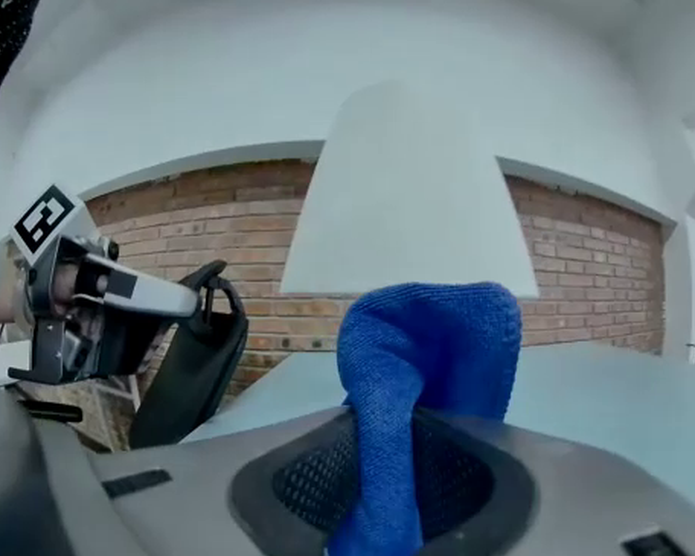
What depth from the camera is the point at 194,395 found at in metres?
0.32

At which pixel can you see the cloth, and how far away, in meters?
(413, 373), 0.094 meters

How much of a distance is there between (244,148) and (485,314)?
89.5cm

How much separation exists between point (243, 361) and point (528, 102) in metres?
1.53

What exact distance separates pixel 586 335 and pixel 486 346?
1.18 m

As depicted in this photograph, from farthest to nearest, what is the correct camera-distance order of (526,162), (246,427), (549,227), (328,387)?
1. (549,227)
2. (526,162)
3. (328,387)
4. (246,427)

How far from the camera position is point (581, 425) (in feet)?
0.66

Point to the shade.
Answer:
(406,197)

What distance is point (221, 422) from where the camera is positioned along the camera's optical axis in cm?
30.6

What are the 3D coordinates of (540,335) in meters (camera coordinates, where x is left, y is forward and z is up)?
(-0.763, 0.705, -0.223)

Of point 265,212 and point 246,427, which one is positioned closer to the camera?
point 246,427

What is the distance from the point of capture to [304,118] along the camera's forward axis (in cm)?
70.6

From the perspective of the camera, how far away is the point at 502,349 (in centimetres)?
7.9

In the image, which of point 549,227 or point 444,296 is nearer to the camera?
point 444,296

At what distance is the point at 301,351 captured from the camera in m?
0.78

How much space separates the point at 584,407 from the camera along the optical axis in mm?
242

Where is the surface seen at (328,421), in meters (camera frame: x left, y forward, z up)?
(0.009, 0.083, -0.057)

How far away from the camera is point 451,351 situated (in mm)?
89

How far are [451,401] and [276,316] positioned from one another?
30.57 inches
